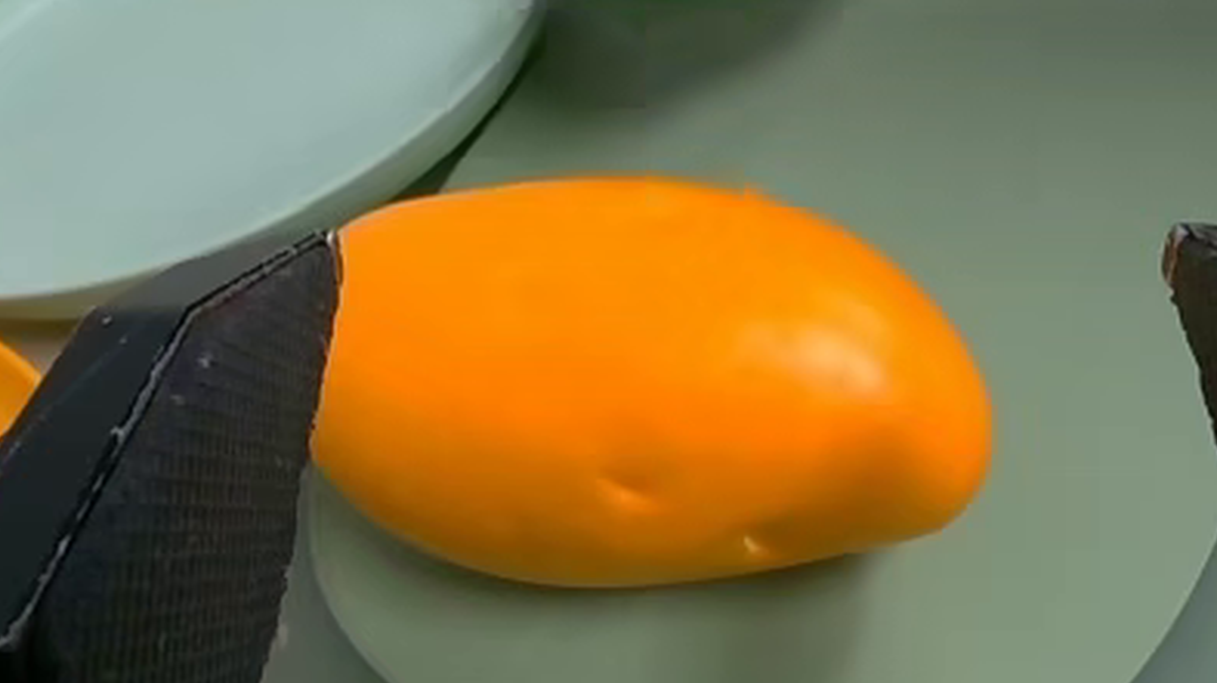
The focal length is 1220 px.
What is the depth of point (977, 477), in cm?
16.8
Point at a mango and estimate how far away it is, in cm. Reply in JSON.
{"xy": [600, 381], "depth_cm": 16.8}
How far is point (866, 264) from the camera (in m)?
0.18
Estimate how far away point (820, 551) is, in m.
0.17
